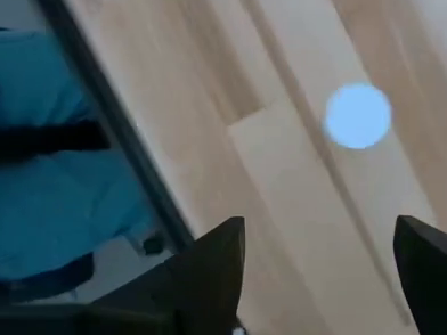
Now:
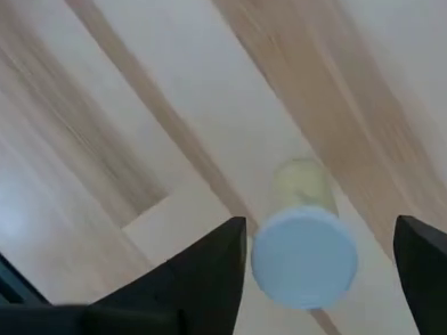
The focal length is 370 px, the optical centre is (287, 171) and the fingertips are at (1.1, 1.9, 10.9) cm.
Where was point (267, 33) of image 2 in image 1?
[355, 6]
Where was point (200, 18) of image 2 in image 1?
out of view
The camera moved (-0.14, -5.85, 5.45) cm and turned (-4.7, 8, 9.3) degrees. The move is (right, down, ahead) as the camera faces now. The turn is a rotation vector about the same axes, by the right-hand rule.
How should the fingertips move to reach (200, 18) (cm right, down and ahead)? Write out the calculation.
Match in image 1: out of view, so can't triangulate
Depth ~ 13.0 cm
Right of the camera = (x - centre x) * depth / focal length = (200 - 287) * 13.0 / 370 = -3.1 cm
Down from the camera = (y - centre y) * depth / focal length = (18 - 171) * 13.0 / 370 = -5.4 cm
Offset = (right, down, depth) - fingertips = (-3.1, -5.4, 13.0) - (1.1, 1.9, 10.9) = (-4.2, -7.3, 2.1) cm
Between the fingers? no
